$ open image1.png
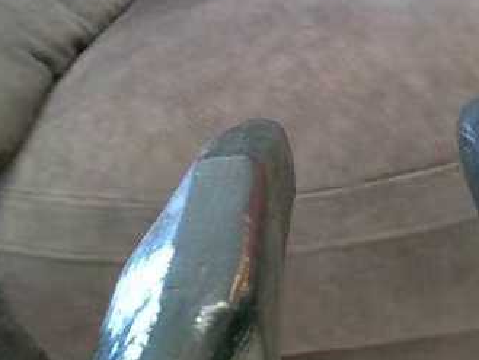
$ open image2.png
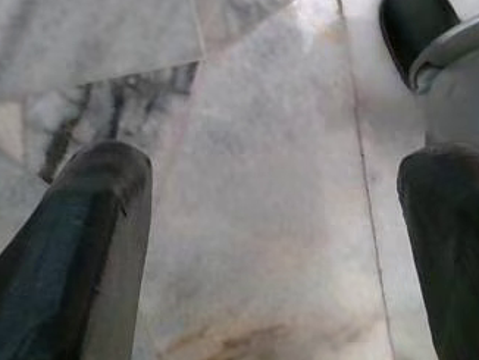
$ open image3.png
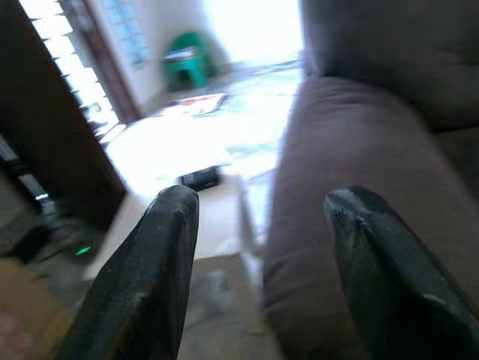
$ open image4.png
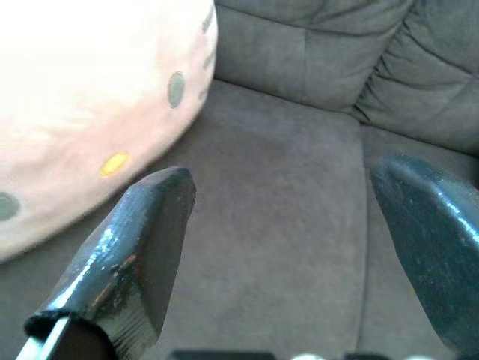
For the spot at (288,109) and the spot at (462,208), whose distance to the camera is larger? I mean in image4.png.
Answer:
the spot at (288,109)
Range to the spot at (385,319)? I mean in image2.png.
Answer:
0.66 m
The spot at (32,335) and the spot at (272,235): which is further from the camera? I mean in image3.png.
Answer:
the spot at (32,335)
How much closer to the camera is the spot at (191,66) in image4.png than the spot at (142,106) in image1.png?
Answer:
0.08 m
